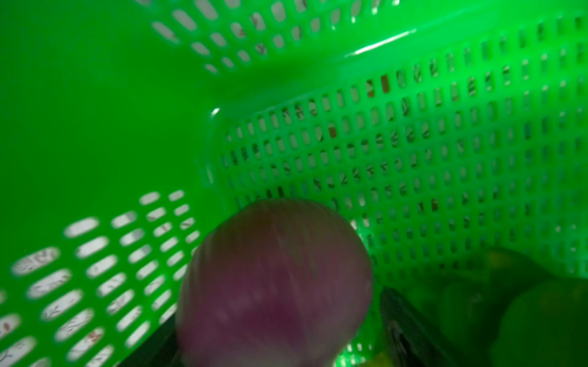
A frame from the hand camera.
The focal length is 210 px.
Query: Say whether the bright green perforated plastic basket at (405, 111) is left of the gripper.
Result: no
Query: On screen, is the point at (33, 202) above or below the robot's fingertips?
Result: above
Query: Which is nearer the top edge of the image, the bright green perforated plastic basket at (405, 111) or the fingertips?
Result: the bright green perforated plastic basket at (405, 111)
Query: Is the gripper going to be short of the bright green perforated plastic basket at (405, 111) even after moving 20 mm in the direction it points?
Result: yes
